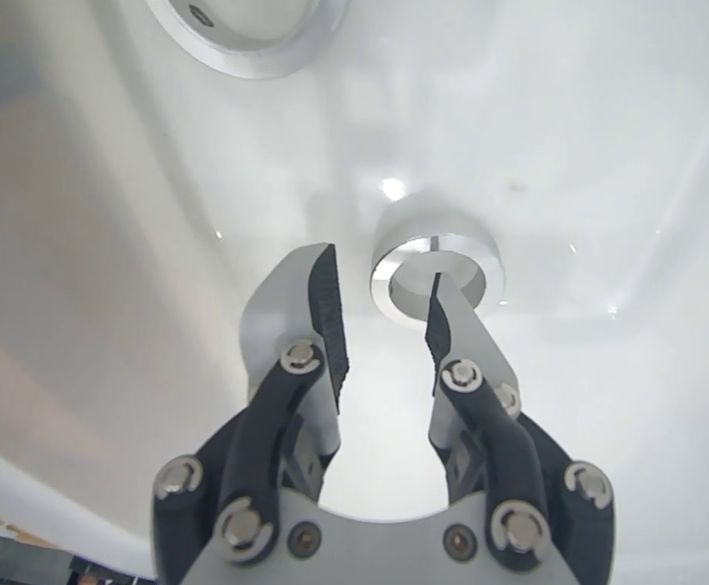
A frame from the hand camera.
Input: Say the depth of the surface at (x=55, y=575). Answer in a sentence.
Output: Measured from the camera, the surface at (x=55, y=575) is 2.83 meters away.
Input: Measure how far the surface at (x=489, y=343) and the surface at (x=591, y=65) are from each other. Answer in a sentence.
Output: The segment joining the surface at (x=489, y=343) and the surface at (x=591, y=65) has a length of 0.08 meters.
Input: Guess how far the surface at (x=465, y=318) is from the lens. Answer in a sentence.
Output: The distance from the camera to the surface at (x=465, y=318) is 0.11 meters.
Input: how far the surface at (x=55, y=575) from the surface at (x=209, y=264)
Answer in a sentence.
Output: The distance of the surface at (x=55, y=575) from the surface at (x=209, y=264) is about 4.17 meters.
